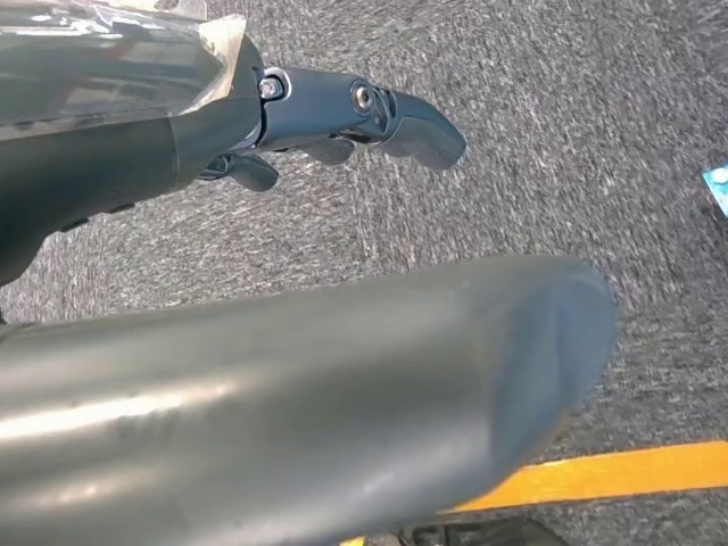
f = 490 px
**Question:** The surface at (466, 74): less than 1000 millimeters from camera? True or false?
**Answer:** True.

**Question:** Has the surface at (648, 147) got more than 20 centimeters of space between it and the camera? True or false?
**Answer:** True.

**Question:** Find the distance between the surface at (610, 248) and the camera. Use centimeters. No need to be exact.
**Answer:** 52 centimeters.

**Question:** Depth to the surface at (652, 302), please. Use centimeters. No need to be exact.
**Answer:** 50 centimeters.

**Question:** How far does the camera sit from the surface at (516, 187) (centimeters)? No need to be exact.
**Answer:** 56 centimeters.

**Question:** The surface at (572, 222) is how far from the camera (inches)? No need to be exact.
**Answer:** 21 inches.

